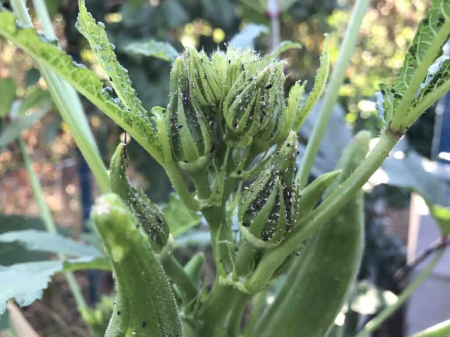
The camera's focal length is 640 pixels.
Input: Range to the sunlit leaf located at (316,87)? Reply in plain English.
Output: The z-distance from the camera to the sunlit leaf located at (316,87) is 19.6 centimetres.
